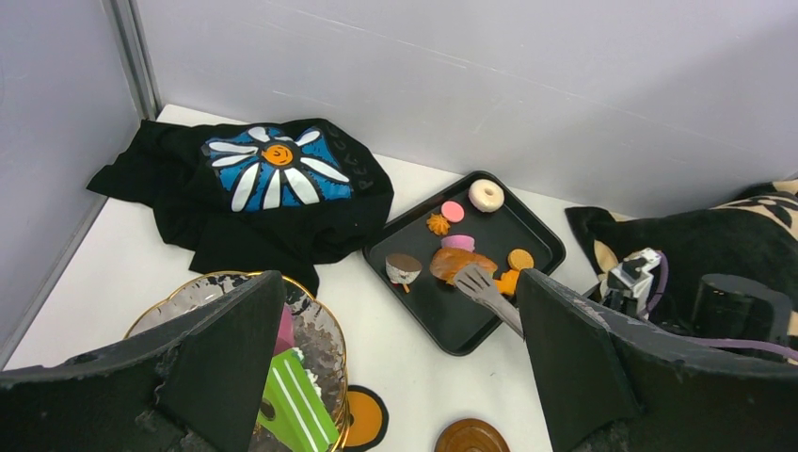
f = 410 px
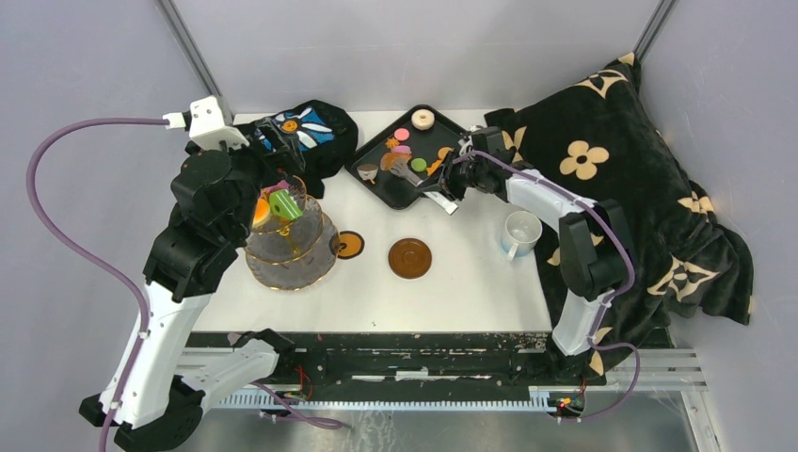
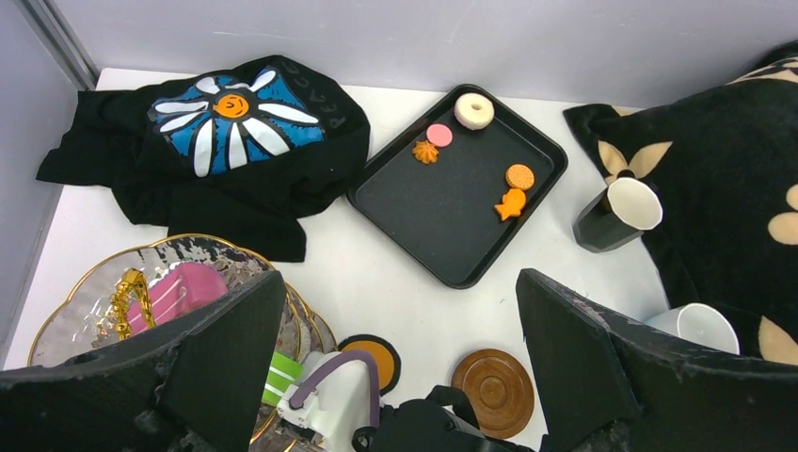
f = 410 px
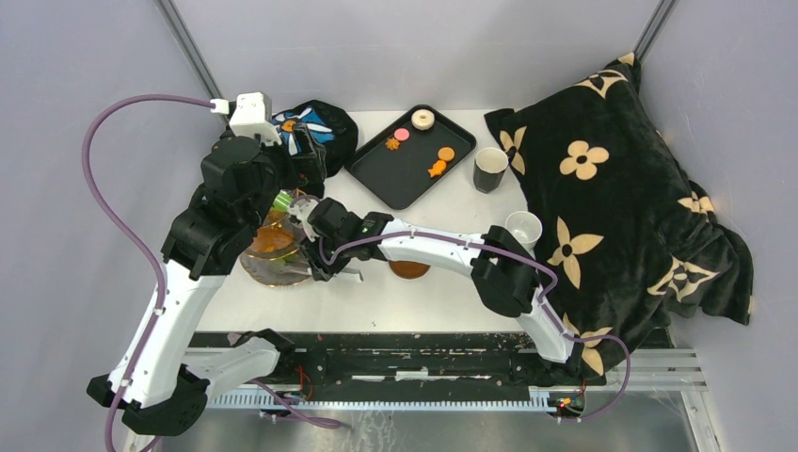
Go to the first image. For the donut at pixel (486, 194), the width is 6.9 cm.
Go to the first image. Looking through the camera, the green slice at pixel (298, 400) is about 27.1 cm away.
